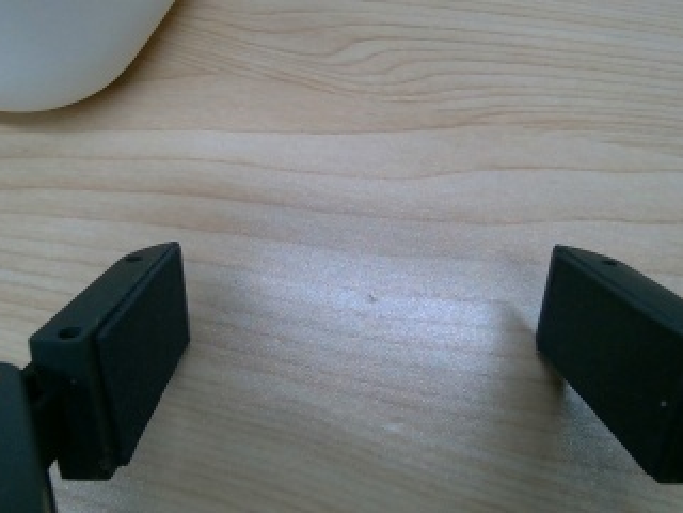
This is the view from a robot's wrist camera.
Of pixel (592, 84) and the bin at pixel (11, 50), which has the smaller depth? The bin at pixel (11, 50) sits closer.
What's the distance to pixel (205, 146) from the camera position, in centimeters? 12.5 centimeters from the camera.
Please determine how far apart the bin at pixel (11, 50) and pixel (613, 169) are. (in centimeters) Roughly 15.3 centimeters.
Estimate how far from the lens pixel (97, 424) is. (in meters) That's 0.060 meters.
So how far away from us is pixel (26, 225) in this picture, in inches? Pixel (26, 225) sits about 4.4 inches away.
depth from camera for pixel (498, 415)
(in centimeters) Somewhere near 9.7 centimeters.
